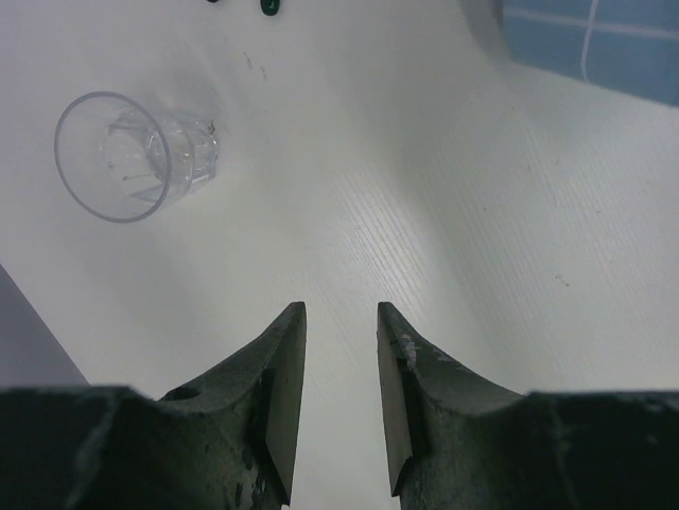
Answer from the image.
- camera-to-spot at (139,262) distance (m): 0.389
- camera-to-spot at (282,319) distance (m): 0.121
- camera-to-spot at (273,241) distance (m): 0.361
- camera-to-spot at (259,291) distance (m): 0.376
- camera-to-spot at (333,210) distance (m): 0.344
